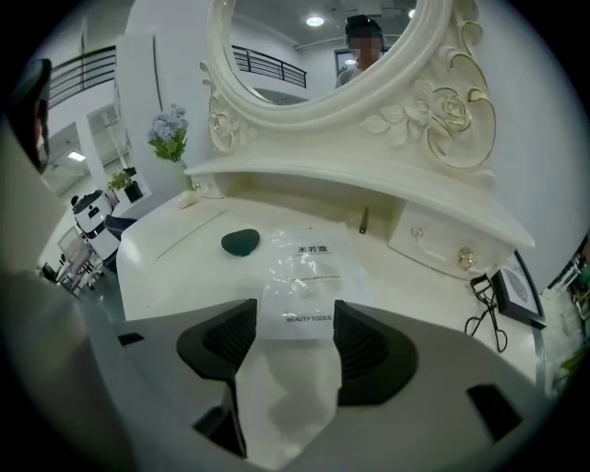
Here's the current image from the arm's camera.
More than 30 mm wide: is that true of the dark round puff seen at (241,242)?
A. No
B. Yes
B.
If you measured straight from the tabletop seen at (167,259) to the dark round puff seen at (241,242) with a ruler, what would you get?
A. 290 mm
B. 577 mm
C. 146 mm
D. 73 mm
C.
Need depth of the dark round puff seen at (241,242) from the camera.
A. 117 mm
B. 187 mm
C. 302 mm
D. 72 mm
B.
